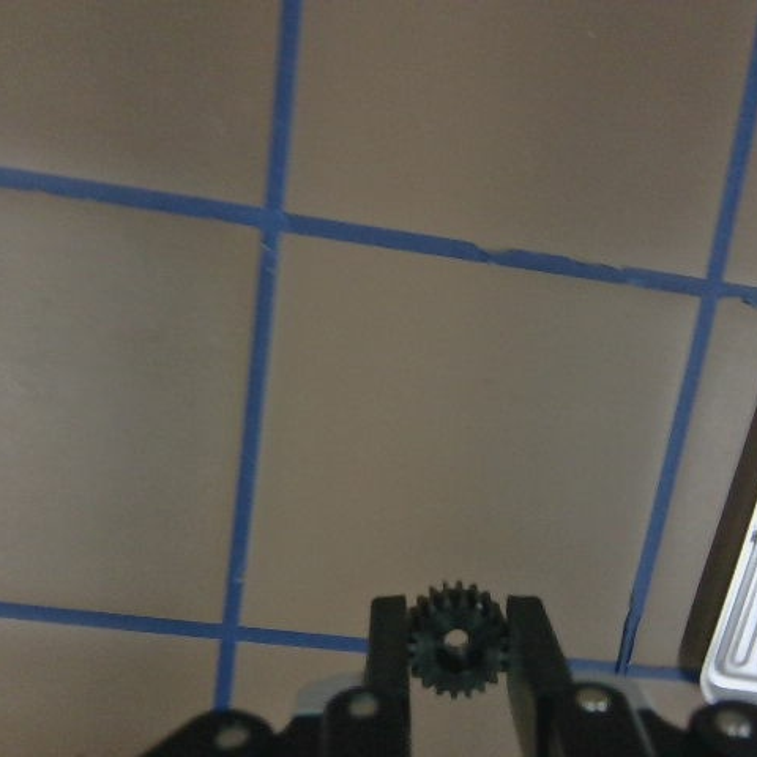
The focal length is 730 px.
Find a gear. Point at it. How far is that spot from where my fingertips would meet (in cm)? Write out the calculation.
Where the fingertips would meet: pixel (456, 642), depth ≈ 16.0 cm
Gear: pixel (456, 623), depth ≈ 15.2 cm
Forward = object depth - fingertip depth = 15.2 - 16.0 = -0.8 cm
Right of the fingertips ≈ 0.0 cm
Down from the fingertips ≈ -0.7 cm
Straight-line distance = √(forward² + right² + down²) = √((-0.8)² + 0.0² + (-0.7)²) = 1.1 cm
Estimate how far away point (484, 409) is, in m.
0.409
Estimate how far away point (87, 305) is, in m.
0.381
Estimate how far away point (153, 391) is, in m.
0.394
